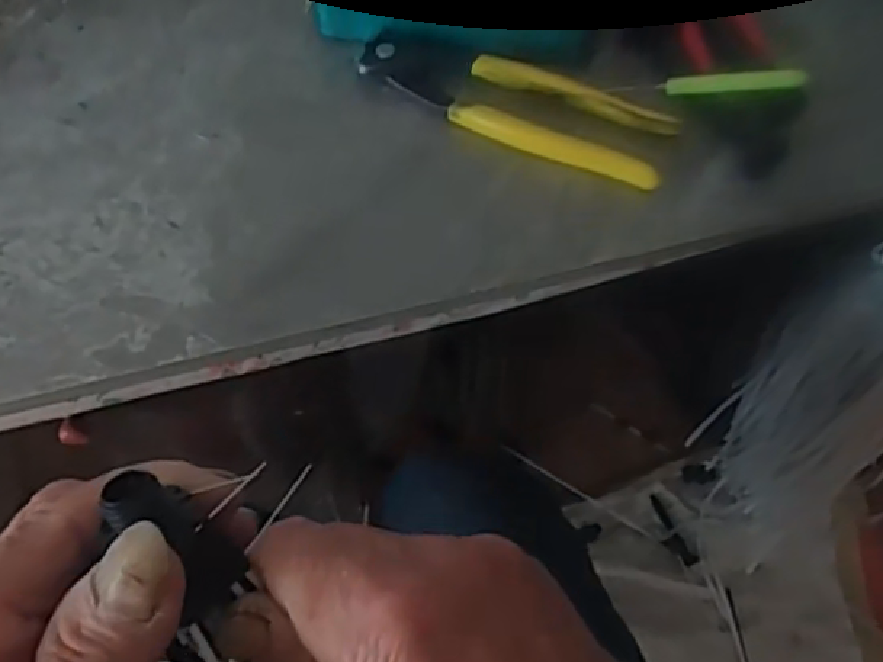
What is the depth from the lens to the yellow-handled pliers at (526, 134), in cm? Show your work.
Edges: (357, 70), (657, 171)
True span across the line of sight ≈ 15.7 cm
Span in the image = √((657 − 357)² + (171 − 70)²) = 317 px
Focal length ≈ 860 px
Distance from the camera = focal length × true span / span in the image = 860 × 15.7 / 317 = 42.6 cm
